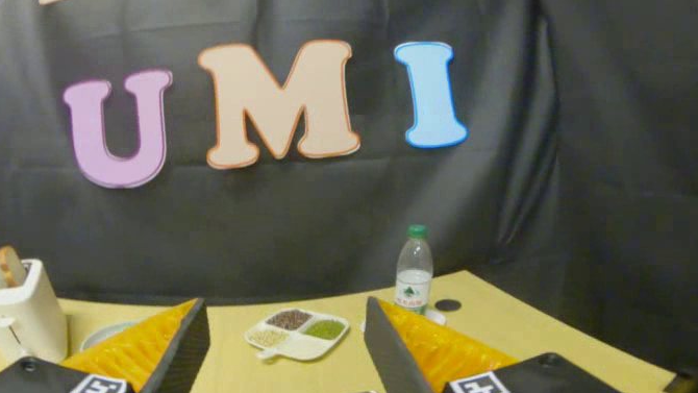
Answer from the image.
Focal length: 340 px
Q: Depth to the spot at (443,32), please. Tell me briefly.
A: I'd estimate 802 mm.
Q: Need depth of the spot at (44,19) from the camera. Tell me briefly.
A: It's 530 mm away.
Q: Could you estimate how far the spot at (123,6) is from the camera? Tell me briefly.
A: About 597 mm from the camera.
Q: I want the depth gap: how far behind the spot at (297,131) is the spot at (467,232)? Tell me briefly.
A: Around 121 mm, I think.
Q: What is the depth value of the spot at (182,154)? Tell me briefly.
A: Around 696 mm.
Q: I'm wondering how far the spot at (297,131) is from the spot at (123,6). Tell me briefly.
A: My estimate is 608 mm.
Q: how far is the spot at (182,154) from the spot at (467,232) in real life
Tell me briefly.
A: Approximately 743 mm.
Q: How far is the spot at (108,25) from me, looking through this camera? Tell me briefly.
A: Estimated at 596 mm.
